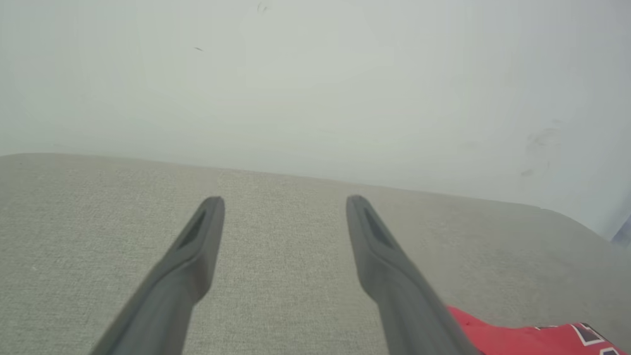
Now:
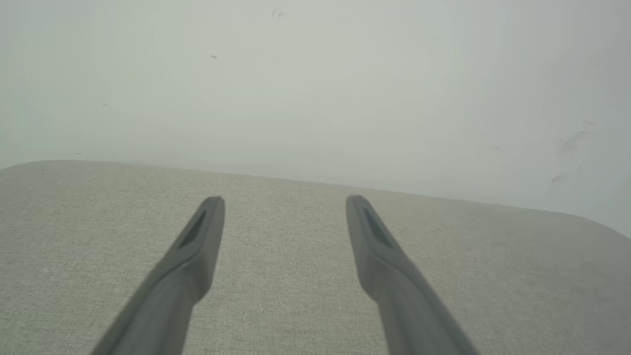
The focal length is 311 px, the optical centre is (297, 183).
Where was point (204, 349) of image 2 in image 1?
[200, 342]
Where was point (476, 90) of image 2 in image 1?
[453, 88]
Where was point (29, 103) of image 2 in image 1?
[1, 92]
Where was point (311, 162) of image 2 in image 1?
[294, 156]
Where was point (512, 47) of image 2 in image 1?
[488, 47]
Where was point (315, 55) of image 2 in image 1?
[300, 49]
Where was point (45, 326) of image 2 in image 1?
[39, 325]
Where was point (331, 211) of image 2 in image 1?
[316, 206]
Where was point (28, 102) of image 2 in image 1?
[0, 91]
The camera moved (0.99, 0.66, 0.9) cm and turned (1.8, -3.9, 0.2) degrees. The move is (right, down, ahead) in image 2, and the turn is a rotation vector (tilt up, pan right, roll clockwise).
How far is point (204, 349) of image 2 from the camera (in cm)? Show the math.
In image 1: (200, 342)
Lens distortion: small
With the camera's turn undone = (200, 342) rotated by (-1.8, 3.9, -0.2) degrees = (222, 352)
Disparity in x = 222 - 204 = 18 px
Pixels from centre = 222 - 297 = -75 px
Depth = (focal length * move right - pixels from centre * move ahead) / disparity = (311 * 0.99 - (-75) * 0.9) / 18 = (307.89 - (-67.5)) / 18 = 375.39 / 18 = 20.9 cm
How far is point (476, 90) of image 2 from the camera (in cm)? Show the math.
In image 1: (453, 88)
Lens distortion: small
With the camera's turn undone = (453, 88) rotated by (-1.8, 3.9, -0.2) degrees = (479, 95)
Disparity in y = 95 - 90 = 5 px, too small to triangulate
Depth ≈ 64.4 cm
